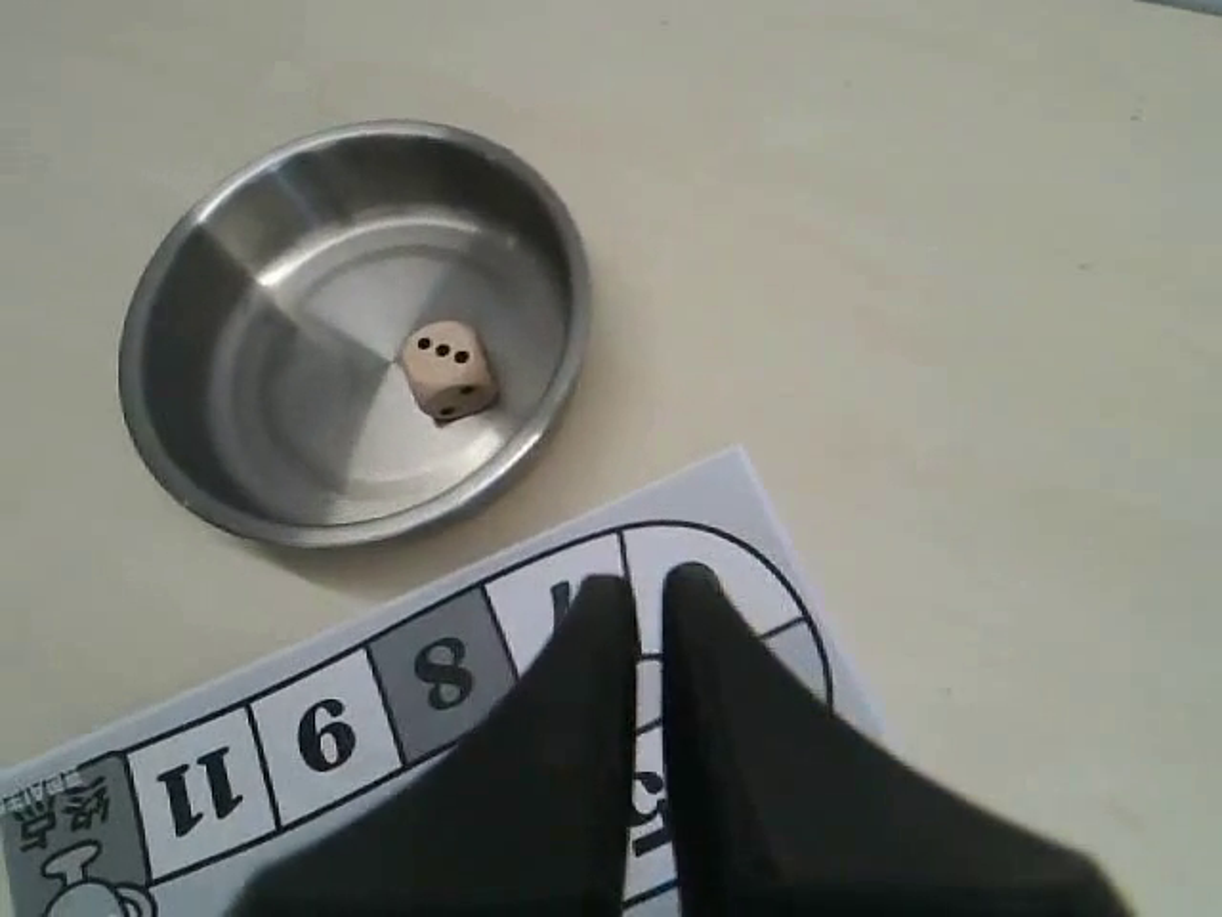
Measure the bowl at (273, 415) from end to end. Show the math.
Actual span ≈ 17.7 cm
Opposite edges: (125, 412), (585, 259)
Span in pixels = √((585 - 125)² + (412 - 259)²) = 485 px
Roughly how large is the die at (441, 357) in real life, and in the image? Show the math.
Actual span ≈ 3.7 cm
Opposite edges: (429, 324), (464, 415)
Span in pixels = √((464 - 429)² + (415 - 324)²) = 97 px
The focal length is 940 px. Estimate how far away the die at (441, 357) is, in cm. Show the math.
Distance = focal length × actual span / span in pixels = 940 × 3.7 / 97 = 35.9 cm
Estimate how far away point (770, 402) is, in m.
0.364
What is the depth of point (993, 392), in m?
0.354
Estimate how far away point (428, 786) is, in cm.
7.0
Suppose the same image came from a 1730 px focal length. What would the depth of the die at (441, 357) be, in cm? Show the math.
Distance = focal length × actual span / span in pixels = 1730 × 3.7 / 97 = 66.0 cm
